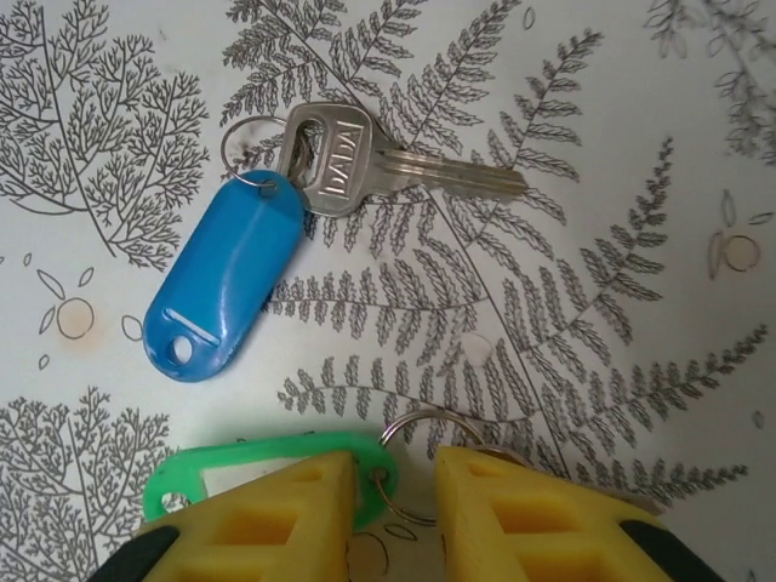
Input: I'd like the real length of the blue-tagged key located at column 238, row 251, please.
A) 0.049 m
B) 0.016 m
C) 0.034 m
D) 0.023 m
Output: A
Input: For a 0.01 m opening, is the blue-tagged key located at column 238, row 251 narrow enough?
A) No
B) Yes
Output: A
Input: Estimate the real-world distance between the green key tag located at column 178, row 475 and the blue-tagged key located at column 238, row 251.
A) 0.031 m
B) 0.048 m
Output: B
